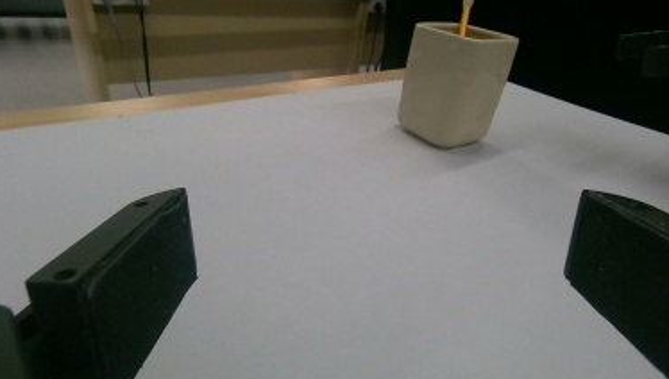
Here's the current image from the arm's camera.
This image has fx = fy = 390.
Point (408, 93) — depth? 40.3 cm
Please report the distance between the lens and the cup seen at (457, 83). 36.0 cm
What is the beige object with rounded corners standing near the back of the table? A cup
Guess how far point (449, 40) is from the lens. 35.1 cm
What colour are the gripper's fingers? The gripper's fingers are black.
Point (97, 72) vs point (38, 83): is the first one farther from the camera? Nope
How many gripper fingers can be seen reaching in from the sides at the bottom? Two
